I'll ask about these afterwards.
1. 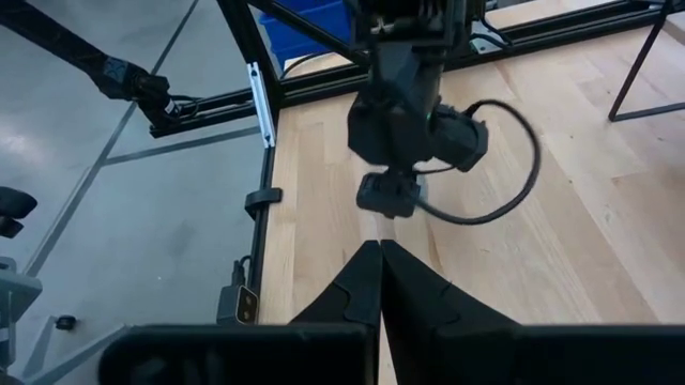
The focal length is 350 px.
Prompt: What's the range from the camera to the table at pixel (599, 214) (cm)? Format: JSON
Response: {"result_cm": 41.1}

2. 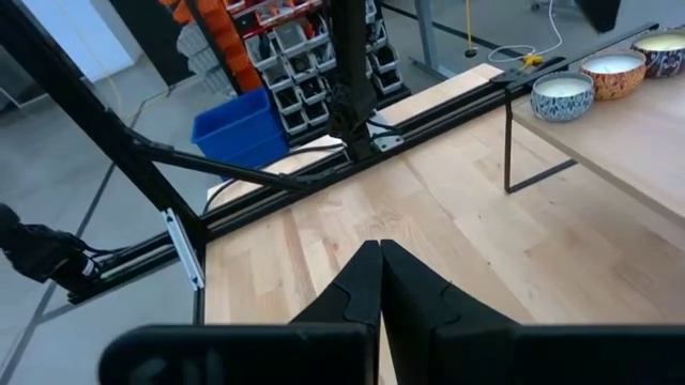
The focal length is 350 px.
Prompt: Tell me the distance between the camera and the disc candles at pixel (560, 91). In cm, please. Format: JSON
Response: {"result_cm": 38.2}

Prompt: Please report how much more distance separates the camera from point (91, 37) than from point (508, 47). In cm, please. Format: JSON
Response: {"result_cm": 158.9}

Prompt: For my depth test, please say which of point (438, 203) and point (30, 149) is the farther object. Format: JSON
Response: {"result": "point (30, 149)"}

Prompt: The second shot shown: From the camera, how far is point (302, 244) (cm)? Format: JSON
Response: {"result_cm": 59.8}

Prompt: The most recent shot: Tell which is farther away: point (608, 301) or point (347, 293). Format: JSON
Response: {"result": "point (608, 301)"}

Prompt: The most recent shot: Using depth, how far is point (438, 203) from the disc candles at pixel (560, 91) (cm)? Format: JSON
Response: {"result_cm": 24.2}

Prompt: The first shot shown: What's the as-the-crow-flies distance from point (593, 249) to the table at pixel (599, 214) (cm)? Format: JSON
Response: {"result_cm": 5.2}

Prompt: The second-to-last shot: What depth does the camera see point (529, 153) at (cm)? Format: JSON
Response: {"result_cm": 49.1}

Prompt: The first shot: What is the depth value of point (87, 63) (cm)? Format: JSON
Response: {"result_cm": 58.6}

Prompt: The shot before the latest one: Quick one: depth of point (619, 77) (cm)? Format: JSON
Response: {"result_cm": 54.4}

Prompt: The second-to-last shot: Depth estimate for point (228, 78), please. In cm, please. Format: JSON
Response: {"result_cm": 248.6}

